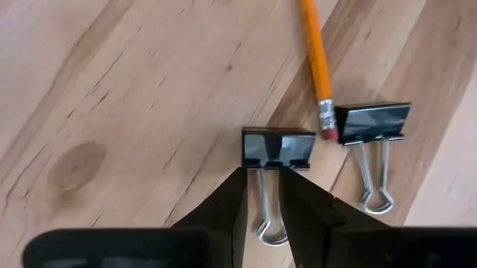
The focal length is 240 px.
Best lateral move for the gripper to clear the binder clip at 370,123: left.
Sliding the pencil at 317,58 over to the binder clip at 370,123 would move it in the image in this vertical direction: down.
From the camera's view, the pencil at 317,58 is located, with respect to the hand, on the right.
